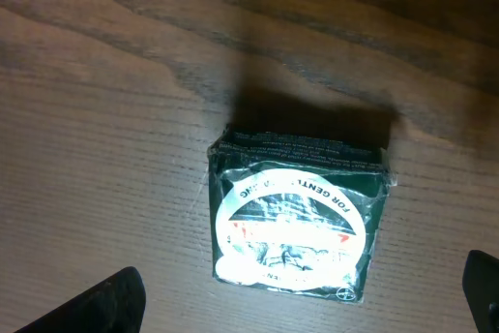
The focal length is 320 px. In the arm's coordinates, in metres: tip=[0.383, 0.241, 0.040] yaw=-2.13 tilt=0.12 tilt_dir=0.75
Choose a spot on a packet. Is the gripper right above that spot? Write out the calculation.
Packet: at (301, 187)
Going straight down, the gripper lands at: (302, 242)
Offset right in the picture ≈ -0.001 m
Offset up in the picture ≈ 0.023 m
Picture right, in the arm's axes = (cos(yaw), sin(yaw)) = (cos(-2.13), sin(-2.13)) = (-0.531, -0.848)
Picture up, in the arm's axes = (-sin(yaw), cos(yaw)) = (0.848, -0.531)
Move = offset right · picture right + offset up · picture up = -0.001 · (-0.531, -0.848) + 0.023 · (0.848, -0.531) = (0.020, -0.011) m
New position = tip + move = (0.383, 0.241) + (0.020, -0.011) = (0.403, 0.230) m
Length of the move = √(0.020² + (-0.011)²) = 0.023 m
Lined up (within 0.02 m)? 0.023 ≥ 0.02, so no
